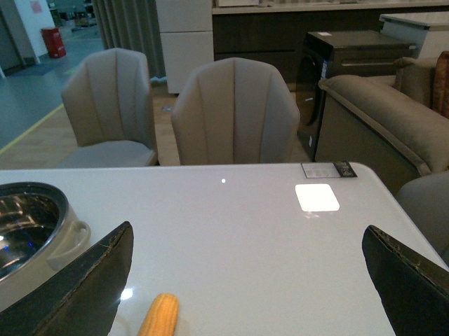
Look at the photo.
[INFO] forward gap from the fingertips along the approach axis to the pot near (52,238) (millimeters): 205
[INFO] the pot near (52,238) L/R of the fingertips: left
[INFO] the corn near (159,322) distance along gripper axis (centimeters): 14.4
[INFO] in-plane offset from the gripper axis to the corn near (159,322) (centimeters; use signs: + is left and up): 9.6, -29.2
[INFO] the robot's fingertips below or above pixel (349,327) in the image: above
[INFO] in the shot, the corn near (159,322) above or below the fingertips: below
